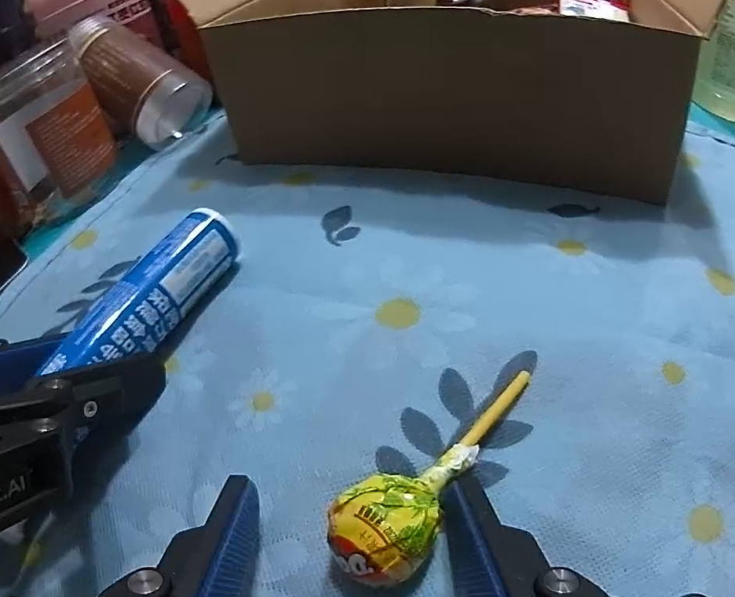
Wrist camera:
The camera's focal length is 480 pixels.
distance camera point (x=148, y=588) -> 6.7 centimeters
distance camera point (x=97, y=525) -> 12.2 centimeters
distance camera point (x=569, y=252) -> 18.1 centimeters
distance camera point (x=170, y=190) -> 26.4 centimeters
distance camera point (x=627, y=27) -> 14.7 centimeters
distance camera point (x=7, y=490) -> 7.2 centimeters
